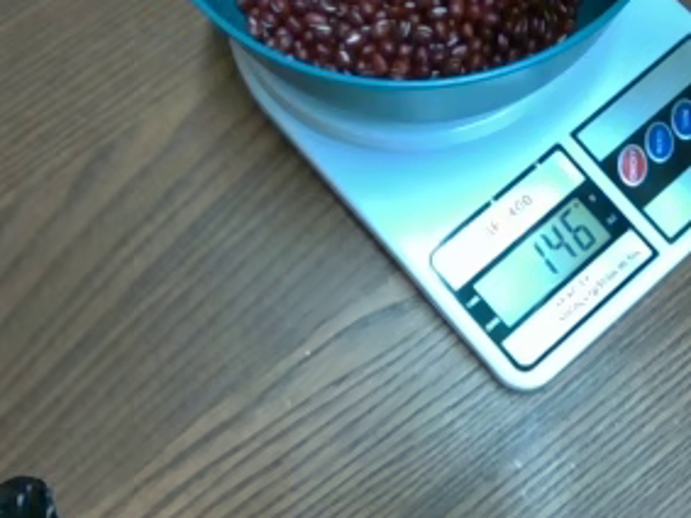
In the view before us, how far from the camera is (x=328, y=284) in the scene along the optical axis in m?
0.31

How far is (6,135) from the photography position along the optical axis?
348mm

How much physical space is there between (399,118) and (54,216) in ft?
0.53

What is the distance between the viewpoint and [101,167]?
1.107ft

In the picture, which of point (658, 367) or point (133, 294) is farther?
point (133, 294)

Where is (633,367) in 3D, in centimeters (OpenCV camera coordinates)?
(10.7, 4.1, 28.4)

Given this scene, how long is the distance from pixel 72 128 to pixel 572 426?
0.770 ft

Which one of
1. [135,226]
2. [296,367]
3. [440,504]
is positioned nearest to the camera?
[440,504]

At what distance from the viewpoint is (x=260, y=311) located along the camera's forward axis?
311 millimetres

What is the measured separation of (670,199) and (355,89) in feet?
0.45

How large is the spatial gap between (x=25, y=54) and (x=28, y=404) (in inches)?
5.88

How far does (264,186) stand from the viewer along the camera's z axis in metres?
0.33

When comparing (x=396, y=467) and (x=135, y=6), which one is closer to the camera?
(x=396, y=467)

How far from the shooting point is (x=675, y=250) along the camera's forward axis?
11.00 inches

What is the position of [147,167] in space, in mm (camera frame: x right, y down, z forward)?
(-79, -37, 335)

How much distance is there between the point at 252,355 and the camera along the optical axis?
30.7cm

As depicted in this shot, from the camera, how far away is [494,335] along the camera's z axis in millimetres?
278

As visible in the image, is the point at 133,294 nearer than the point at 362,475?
No

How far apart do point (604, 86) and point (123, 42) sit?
0.20m

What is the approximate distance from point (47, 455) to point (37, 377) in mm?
30

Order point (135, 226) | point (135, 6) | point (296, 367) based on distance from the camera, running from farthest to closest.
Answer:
point (135, 6) → point (135, 226) → point (296, 367)

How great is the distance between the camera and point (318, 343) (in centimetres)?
30.4

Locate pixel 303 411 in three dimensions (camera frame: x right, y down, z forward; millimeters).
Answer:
(-14, 56, 298)
